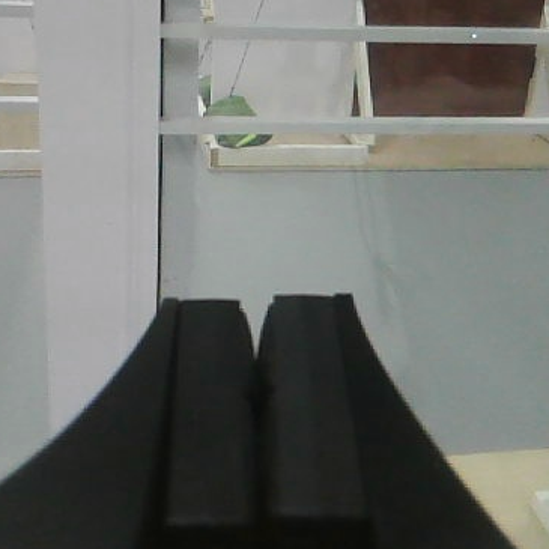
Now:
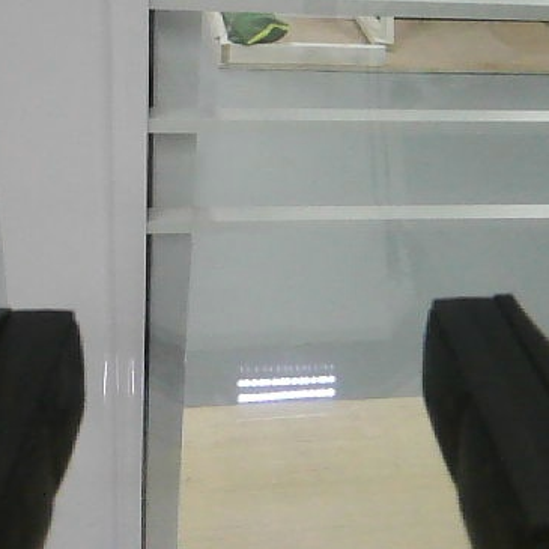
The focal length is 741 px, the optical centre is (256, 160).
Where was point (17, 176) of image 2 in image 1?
[58, 67]
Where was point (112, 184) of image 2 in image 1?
[135, 75]
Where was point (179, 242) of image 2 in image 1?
[190, 148]
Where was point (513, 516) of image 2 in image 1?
on the gripper
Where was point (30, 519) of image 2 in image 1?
on the gripper
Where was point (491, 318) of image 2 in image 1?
on the gripper
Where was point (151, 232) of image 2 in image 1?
[167, 127]
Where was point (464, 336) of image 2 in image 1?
on the gripper
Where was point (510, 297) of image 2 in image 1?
on the gripper
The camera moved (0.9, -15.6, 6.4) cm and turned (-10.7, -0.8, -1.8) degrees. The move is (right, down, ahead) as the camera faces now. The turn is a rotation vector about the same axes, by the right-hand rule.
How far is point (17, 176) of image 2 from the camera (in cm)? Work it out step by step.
Match in image 1: (58, 67)
Lens distortion: small
Corrected for the turn = (58, 67) rotated by (10.7, 0.8, 1.8) degrees = (66, -84)
Parallax in y = -84 − 176 = -260 px
Pixels from centre = -84 − 160 = -244 px
Depth = (focal length × move down − pixels from centre × move ahead) / parallax = (741 × (-15.6) − (-244) × 6.4) / (-260) = (-11559.6 − (-1561.6)) / (-260) = -9998 / (-260) = 38.5 cm
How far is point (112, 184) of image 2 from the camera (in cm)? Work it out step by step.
Match in image 1: (135, 75)
Lens distortion: small
Corrected for the turn = (135, 75) rotated by (10.7, 0.8, 1.8) degrees = (146, -73)
Parallax in y = -73 − 184 = -257 px
Pixels from centre = -73 − 160 = -233 px
Depth = (focal length × move down − pixels from centre × move ahead) / parallax = (741 × (-15.6) − (-233) × 6.4) / (-257) = (-11559.6 − (-1491.2)) / (-257) = -10068.4 / (-257) = 39.2 cm
